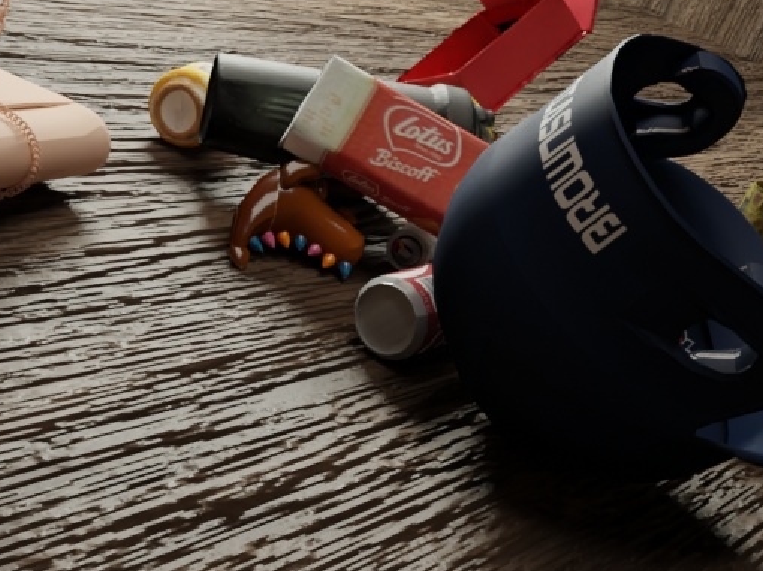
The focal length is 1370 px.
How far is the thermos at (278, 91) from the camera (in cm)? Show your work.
Edges: (204, 97), (491, 140)
True size across the line of sight ≈ 21.8 cm
Size in pixels = √((491 - 204)² + (140 - 97)²) = 290 px
Depth = focal length × true size / size in pixels = 1370 × 21.8 / 290 = 103.0 cm
